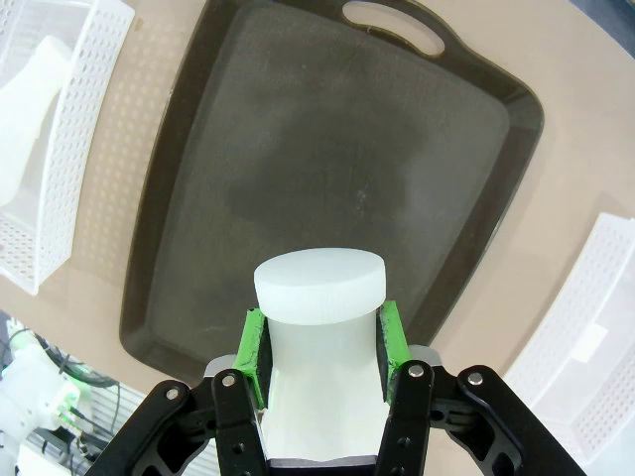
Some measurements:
Quick check: how far is the tray near <297, 149> from the flask near <319, 287>? Roughly is fine. -> 190 millimeters
Is the tray near <297, 149> further away from the camera than the flask near <319, 287>? True or false? -> true
Range to pixel <204, 16>? Roughly is fine. -> 228 millimeters
